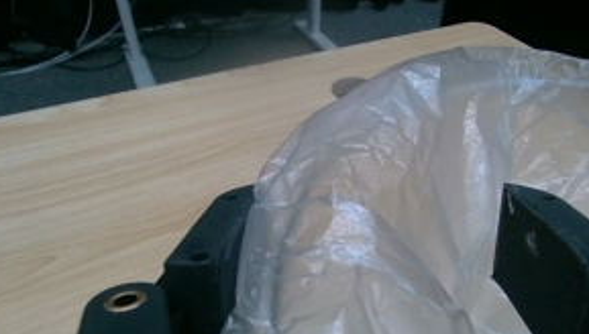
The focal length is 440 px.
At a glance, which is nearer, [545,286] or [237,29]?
[545,286]

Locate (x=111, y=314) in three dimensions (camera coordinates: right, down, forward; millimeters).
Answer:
(-26, 21, 64)

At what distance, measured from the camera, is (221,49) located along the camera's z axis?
6.296ft

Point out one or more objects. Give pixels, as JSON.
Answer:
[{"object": "bag", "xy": [439, 255]}]

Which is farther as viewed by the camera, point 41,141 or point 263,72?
point 263,72

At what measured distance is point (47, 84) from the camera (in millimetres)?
1690

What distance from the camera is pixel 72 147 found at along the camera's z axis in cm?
36.4

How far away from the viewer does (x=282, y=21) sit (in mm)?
2155

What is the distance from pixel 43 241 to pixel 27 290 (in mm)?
37

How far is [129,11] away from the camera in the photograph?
5.480 feet

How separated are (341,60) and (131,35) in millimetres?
1441

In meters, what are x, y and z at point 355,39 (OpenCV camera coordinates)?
(0.286, -0.585, 2.057)

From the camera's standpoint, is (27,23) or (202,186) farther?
(27,23)

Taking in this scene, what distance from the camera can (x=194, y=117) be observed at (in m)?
0.397

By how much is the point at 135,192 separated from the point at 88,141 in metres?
0.077

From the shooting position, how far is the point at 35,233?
0.971 feet

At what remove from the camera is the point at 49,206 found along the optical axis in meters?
0.314

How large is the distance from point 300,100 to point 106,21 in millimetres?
1689
